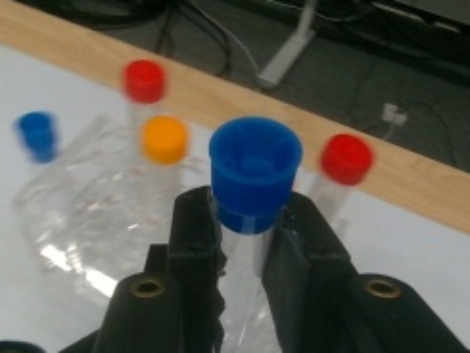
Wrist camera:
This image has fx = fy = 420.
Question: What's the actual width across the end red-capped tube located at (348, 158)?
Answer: About 1.9 centimeters.

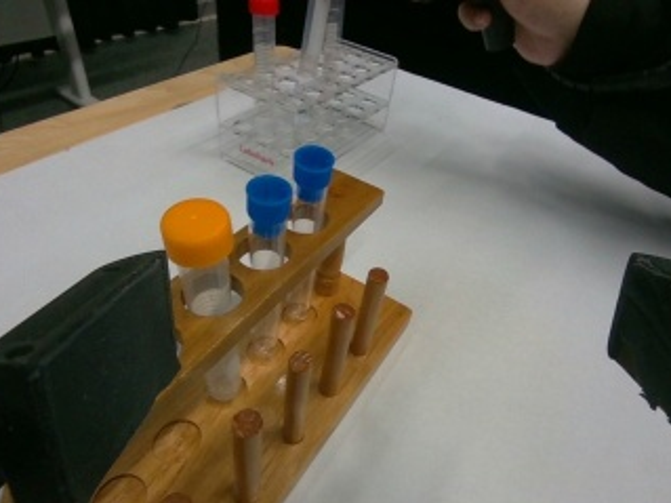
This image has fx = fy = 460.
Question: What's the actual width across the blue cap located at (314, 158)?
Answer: About 1.4 centimeters.

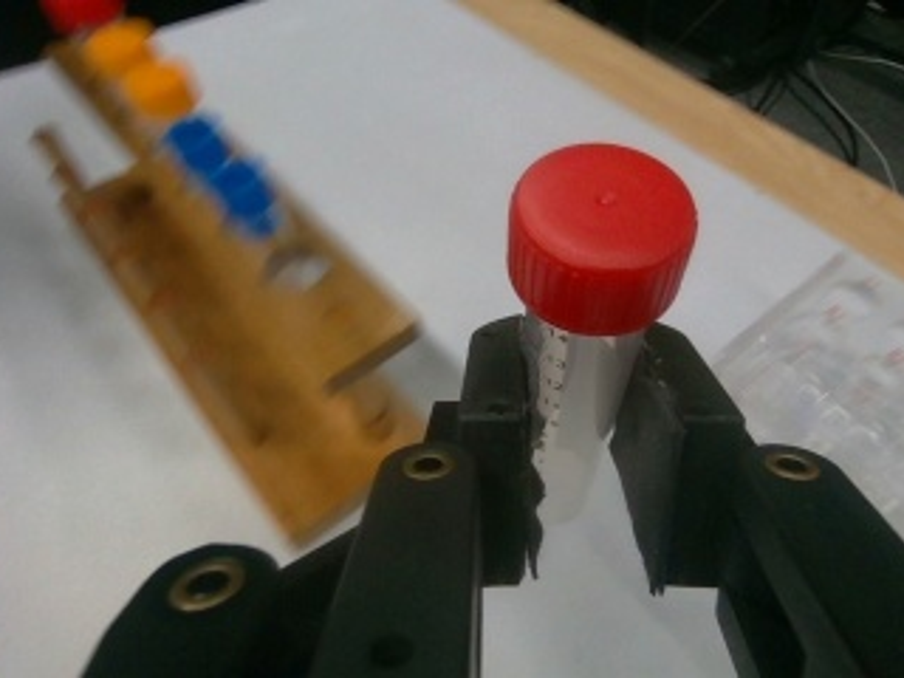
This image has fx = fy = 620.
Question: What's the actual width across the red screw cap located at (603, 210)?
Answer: About 1.8 centimeters.

